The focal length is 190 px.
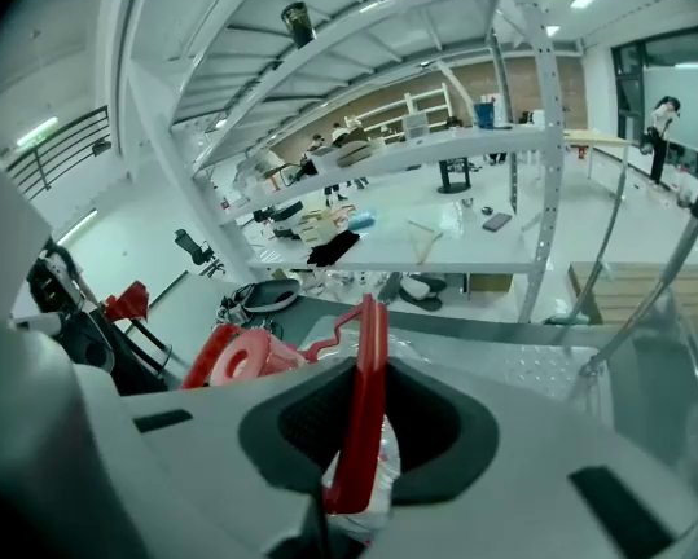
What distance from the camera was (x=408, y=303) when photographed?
3.737 feet

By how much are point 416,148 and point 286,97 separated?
29.74 inches

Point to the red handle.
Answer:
[367,394]

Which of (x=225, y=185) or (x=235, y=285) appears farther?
(x=225, y=185)

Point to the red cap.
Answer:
[242, 357]

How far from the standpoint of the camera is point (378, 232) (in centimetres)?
105.8

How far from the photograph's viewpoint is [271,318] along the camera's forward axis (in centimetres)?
135.9

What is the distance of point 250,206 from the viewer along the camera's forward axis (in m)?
1.05

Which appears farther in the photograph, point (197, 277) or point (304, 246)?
point (197, 277)

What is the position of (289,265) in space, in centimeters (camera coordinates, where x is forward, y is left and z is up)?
(123.0, 37.9, 8.4)

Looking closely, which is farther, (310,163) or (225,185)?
(225,185)

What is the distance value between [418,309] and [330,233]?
674mm

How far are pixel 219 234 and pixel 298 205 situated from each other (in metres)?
0.69

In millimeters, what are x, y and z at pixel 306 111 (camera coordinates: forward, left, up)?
(1018, 309, 1078)

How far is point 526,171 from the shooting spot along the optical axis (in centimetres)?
225.3

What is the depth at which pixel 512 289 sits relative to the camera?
2.915 feet

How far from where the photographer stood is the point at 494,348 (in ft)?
1.63

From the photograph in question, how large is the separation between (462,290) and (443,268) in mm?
480

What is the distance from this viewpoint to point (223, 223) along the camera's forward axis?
1.36 meters
